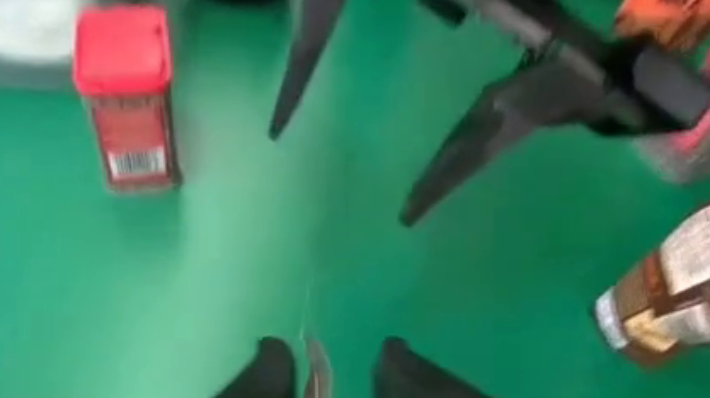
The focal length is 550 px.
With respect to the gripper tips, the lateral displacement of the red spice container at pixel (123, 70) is 4 in to the left.
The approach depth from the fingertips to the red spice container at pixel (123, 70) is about 8 in.
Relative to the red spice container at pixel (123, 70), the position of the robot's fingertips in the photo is lower.
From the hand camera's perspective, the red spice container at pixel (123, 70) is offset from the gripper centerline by 2 in up.
